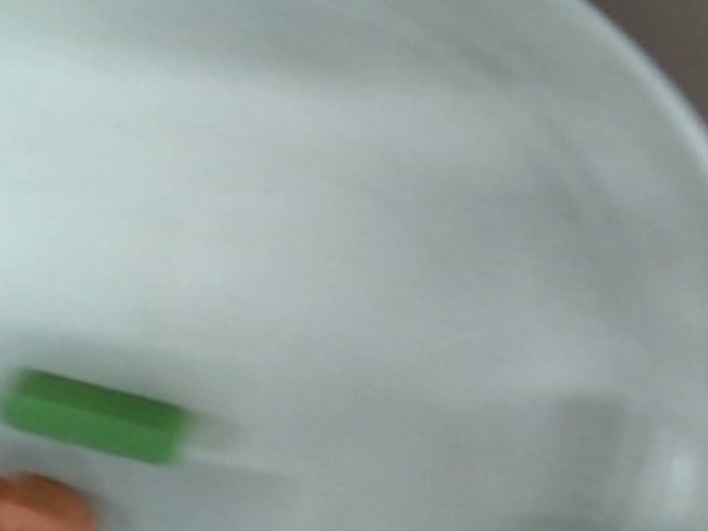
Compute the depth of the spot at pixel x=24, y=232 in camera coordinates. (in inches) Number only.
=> 6.7
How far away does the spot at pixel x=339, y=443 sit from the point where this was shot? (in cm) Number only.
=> 18.5
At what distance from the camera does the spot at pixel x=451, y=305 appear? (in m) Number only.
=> 0.170
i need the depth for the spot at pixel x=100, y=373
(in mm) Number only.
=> 182
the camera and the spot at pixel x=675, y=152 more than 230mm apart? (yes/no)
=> no
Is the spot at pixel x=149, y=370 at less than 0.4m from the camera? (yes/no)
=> yes
